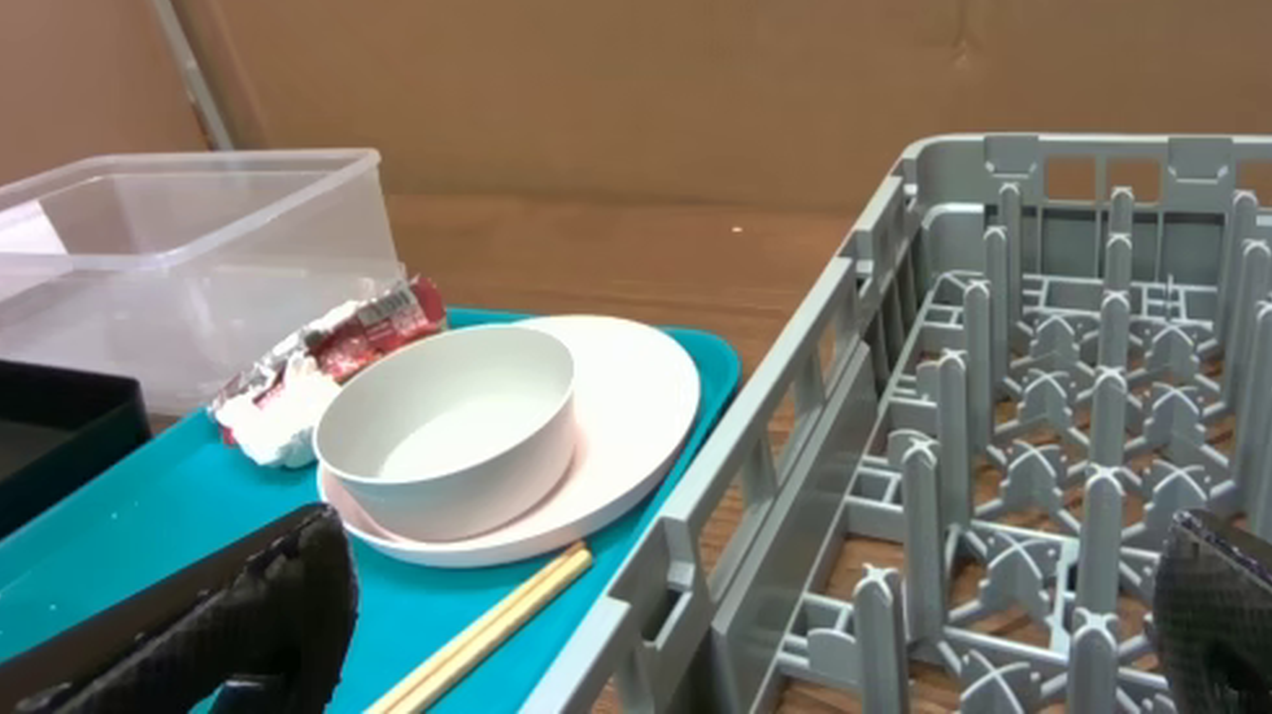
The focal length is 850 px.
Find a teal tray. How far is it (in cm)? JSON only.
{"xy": [183, 497], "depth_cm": 42.8}
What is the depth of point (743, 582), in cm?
25.9
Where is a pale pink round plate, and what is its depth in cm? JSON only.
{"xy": [634, 367], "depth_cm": 45.6}
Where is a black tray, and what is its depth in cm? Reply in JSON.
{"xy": [35, 427], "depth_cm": 50.9}
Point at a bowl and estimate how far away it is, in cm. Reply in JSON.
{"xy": [442, 432], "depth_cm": 43.2}
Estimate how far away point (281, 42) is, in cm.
84.7
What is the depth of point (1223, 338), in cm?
41.1
